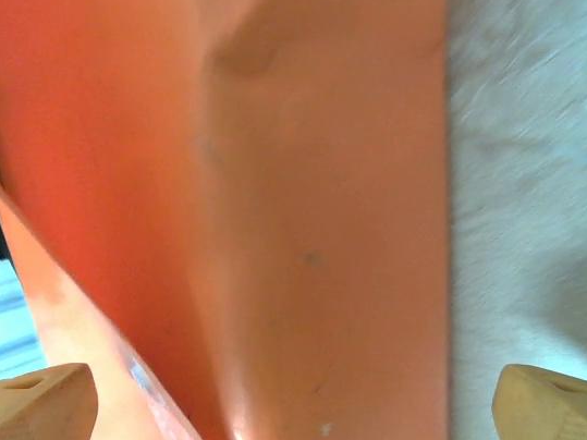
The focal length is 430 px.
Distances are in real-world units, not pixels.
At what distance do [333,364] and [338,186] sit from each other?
5.7cm

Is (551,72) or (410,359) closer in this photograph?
(551,72)

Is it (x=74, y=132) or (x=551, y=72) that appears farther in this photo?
(x=74, y=132)

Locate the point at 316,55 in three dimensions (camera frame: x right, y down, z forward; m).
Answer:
(0.006, -0.045, 0.117)

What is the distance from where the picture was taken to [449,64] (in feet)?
0.336

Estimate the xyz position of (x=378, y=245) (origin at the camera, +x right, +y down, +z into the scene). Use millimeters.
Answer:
(24, 7, 123)

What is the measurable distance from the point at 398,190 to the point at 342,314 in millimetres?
42

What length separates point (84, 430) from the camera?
0.296ft

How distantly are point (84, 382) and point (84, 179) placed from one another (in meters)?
0.080

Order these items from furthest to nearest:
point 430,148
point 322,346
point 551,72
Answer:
point 322,346, point 430,148, point 551,72

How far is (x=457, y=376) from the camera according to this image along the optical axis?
0.121 m

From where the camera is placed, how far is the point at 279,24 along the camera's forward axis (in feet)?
0.384

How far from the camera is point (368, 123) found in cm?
11.6

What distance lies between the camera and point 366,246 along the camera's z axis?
12.5 centimetres

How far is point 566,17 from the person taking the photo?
0.276ft

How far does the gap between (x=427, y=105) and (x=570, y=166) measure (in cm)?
3.5

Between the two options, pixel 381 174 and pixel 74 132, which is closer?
pixel 381 174

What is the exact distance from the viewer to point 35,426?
7.4cm

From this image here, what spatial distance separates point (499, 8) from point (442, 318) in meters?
0.078

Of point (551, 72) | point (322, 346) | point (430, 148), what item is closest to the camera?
point (551, 72)

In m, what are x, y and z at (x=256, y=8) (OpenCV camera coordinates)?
(-0.010, -0.058, 0.117)

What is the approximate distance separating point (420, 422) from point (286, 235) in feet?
0.230

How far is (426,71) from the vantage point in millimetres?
106
